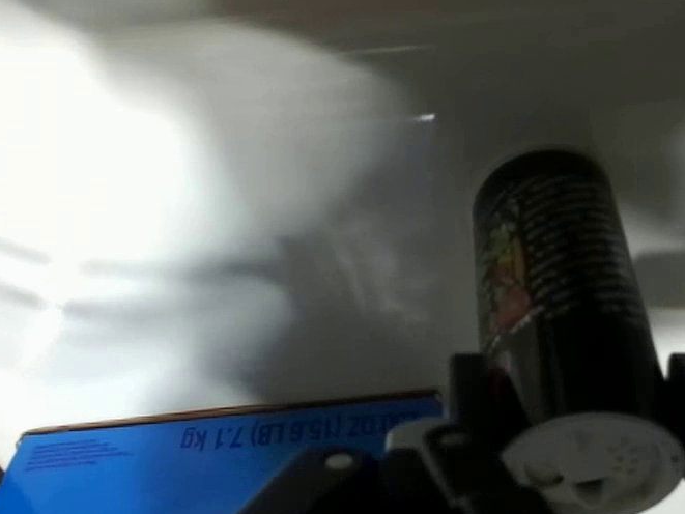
Query: Are the camera and the black container more than 10 in apart?
Result: No
Query: camera to the point at (625, 276) distance pls
Result: 6.7 in
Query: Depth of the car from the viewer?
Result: Car not found
